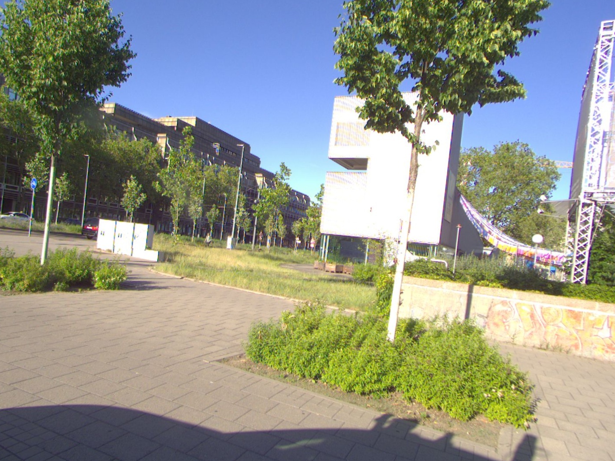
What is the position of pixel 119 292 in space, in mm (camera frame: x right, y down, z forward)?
(-3681, 1174, 8220)

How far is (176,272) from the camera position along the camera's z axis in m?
12.4

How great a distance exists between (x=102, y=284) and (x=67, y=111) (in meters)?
3.51

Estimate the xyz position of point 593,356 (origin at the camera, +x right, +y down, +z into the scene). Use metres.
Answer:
(4.81, 2.07, 7.61)

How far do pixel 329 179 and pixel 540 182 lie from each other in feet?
157

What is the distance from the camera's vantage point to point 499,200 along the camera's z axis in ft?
242

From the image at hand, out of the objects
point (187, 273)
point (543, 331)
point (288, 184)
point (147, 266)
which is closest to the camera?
point (543, 331)

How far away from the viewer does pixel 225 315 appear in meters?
7.31

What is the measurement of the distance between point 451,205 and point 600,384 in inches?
1185

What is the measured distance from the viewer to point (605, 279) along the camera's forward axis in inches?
577

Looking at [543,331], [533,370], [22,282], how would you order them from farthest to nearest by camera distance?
[543,331]
[22,282]
[533,370]

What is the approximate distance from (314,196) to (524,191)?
36.4 m

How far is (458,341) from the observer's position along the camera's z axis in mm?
5107

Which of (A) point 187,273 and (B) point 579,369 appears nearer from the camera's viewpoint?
(B) point 579,369

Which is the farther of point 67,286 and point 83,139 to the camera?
point 83,139

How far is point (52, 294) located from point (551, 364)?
8.22 metres

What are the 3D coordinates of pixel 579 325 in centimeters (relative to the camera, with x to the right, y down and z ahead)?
(465, 158, 770)

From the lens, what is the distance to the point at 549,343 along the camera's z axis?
309 inches

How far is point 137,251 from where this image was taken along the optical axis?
18587mm

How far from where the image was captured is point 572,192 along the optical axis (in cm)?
1690

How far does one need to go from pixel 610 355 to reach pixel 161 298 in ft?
25.9

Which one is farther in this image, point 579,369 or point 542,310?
point 542,310

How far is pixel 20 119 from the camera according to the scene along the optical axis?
51.7m
